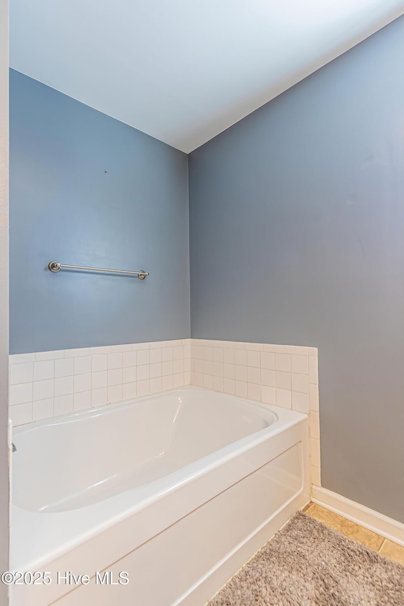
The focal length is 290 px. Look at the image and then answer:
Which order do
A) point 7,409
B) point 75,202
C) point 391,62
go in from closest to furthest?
point 7,409 < point 391,62 < point 75,202

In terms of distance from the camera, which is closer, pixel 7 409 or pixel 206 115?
pixel 7 409

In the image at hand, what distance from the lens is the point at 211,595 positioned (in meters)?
1.11

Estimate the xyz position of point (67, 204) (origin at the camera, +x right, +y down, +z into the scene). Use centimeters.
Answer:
(-85, -63, 184)

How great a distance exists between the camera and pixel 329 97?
1.68 meters

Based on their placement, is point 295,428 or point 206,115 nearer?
point 295,428

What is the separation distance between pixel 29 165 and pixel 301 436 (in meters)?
2.23

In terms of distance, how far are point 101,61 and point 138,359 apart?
1.86 m

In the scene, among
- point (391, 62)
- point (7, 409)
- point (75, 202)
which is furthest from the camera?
point (75, 202)

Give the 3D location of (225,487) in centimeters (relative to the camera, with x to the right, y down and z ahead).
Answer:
(9, 76, 119)

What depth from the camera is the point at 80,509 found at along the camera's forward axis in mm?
904

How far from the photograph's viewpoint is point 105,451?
1761 millimetres

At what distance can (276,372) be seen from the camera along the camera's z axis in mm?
1894

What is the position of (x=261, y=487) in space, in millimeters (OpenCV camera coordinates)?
(278, 865, 1359)

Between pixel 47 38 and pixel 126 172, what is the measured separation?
0.80 m

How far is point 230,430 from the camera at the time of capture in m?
1.91

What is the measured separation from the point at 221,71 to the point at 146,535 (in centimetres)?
229

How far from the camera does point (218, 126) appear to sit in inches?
87.8

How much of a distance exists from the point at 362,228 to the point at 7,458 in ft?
5.68

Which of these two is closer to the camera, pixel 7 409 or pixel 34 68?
pixel 7 409

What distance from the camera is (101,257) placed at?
1.99 m

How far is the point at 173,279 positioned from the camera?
246 cm

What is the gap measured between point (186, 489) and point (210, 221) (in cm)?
191
